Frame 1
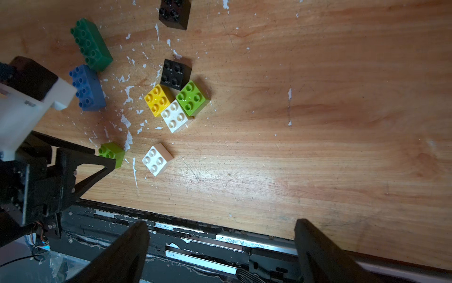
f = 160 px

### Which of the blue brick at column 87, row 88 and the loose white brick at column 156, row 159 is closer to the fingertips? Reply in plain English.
The answer is the loose white brick.

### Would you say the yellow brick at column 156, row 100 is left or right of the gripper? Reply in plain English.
Left.

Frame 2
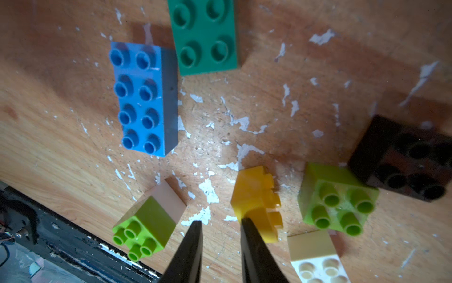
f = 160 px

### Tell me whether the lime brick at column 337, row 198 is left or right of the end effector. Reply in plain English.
Pretty sure it's right.

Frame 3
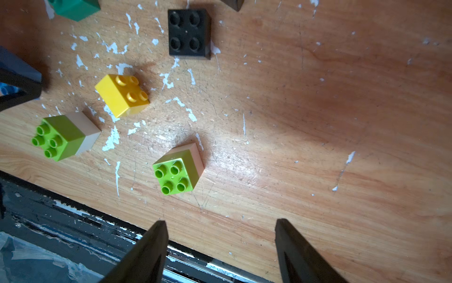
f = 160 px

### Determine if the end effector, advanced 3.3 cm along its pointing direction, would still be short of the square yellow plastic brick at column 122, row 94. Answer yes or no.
yes

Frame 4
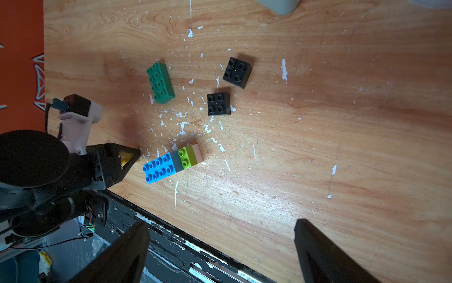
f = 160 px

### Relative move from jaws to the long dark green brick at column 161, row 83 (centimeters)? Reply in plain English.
11.0 cm to the left, 4.2 cm up and 23.2 cm forward to reach the long dark green brick at column 161, row 83.

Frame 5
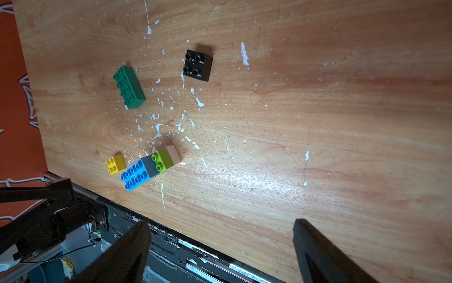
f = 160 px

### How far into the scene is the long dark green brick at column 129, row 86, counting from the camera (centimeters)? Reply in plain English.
Maybe 27.9 cm.

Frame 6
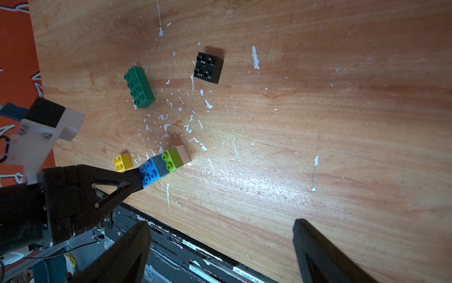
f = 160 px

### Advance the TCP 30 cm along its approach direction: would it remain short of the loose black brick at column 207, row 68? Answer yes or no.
no

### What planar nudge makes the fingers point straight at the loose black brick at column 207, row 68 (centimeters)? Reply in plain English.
It needs 2.0 cm to the left and 7.1 cm up.

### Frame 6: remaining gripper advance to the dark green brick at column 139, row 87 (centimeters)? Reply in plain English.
It's 22.5 cm.

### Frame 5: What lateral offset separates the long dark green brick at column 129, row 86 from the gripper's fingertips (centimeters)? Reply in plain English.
Approximately 16.4 cm to the left.

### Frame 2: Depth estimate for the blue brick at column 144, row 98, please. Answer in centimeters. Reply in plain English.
9.7 cm.

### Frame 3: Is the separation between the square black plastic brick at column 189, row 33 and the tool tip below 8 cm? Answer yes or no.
no

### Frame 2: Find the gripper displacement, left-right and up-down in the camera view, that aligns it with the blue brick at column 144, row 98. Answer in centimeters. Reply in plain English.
Move the gripper 4.8 cm to the left and 6.5 cm up.

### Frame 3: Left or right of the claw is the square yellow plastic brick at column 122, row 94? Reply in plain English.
Left!

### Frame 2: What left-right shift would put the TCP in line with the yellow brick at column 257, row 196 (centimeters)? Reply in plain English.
2.0 cm to the right, roughly.

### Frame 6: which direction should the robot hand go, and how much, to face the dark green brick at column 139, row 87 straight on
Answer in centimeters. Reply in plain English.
Shift 14.8 cm to the left and 3.7 cm up.

